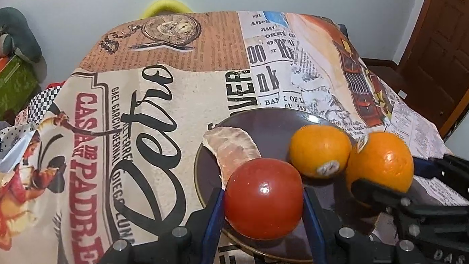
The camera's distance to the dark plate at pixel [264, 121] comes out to 0.249 m.
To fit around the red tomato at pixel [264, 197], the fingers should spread 0.042 m.
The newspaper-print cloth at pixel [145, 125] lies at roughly 0.221 m from the camera.
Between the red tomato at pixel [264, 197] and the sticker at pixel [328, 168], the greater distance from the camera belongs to the sticker.
